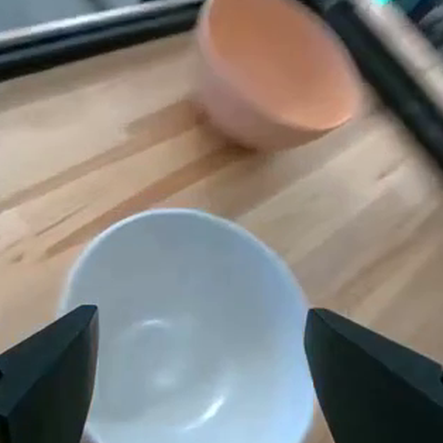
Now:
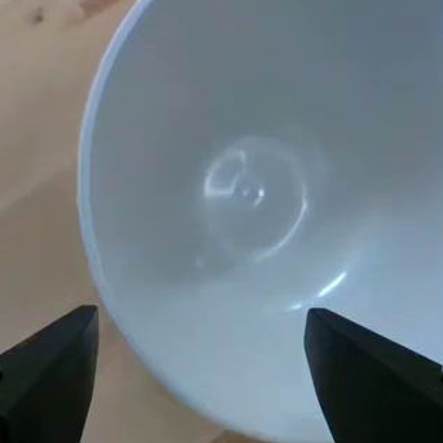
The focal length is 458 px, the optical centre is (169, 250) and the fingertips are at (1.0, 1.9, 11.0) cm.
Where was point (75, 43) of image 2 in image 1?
[40, 272]
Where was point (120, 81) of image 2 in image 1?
[78, 286]
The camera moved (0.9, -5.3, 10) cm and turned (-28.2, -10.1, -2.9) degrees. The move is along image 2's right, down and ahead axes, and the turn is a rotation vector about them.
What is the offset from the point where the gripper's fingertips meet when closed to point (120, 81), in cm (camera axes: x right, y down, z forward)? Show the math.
Same point in image 1: (78, 286)
Lens distortion: small
With the camera's turn undone = (78, 286) rotated by (28.2, 10.1, 2.9) degrees = (161, 47)
Parallax in x = 161 - 120 = 41 px
Pixels from centre = 161 - 169 = -8 px
Depth = (focal length * move right - pixels from centre * move ahead) / parallax = (458 * 0.9 - (-8) * 10) / 41 = (412.2 - (-80)) / 41 = 492.2 / 41 = 12.0 cm
Right of the camera = (x - centre x) * depth / focal length = (120 - 169) * 12.0 / 458 = -1.3 cm
Down from the camera = (y - centre y) * depth / focal length = (81 - 250) * 12.0 / 458 = -4.4 cm
Offset = (right, down, depth) - fingertips = (-1.3, -4.4, 12.0) - (1.0, 1.9, 11.0) = (-2.3, -6.3, 1.0) cm
Would closing now pinch that exact spot? no
